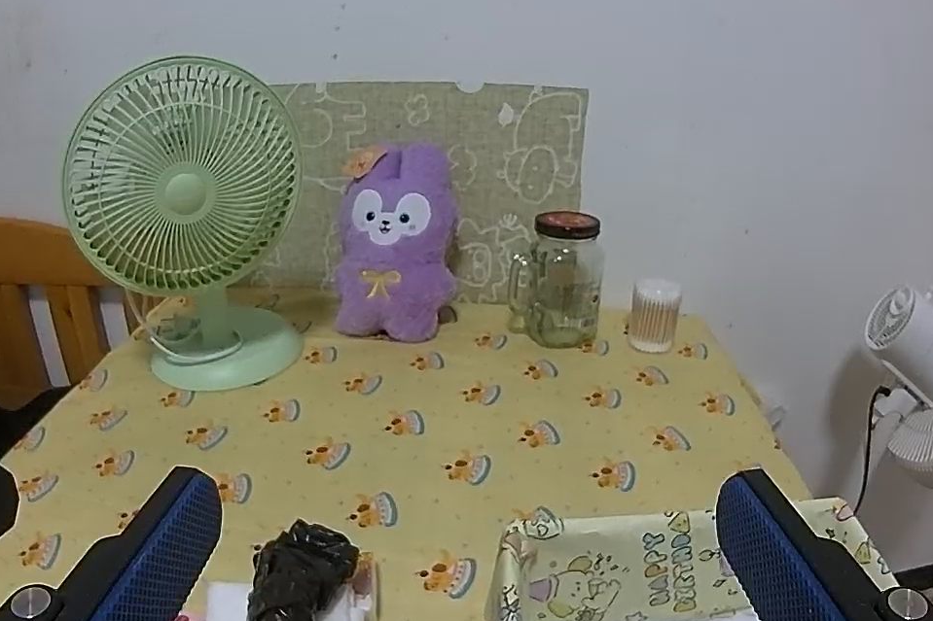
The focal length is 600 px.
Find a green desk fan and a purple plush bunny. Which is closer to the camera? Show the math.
Green desk fan: pixel (182, 174), depth ≈ 44.0 cm
Purple plush bunny: pixel (399, 210), depth ≈ 65.5 cm
Compare the depths: 44.0 < 65.5
Closer: green desk fan
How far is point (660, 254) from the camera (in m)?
0.74
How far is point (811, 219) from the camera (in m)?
0.71
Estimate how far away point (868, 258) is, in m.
0.72
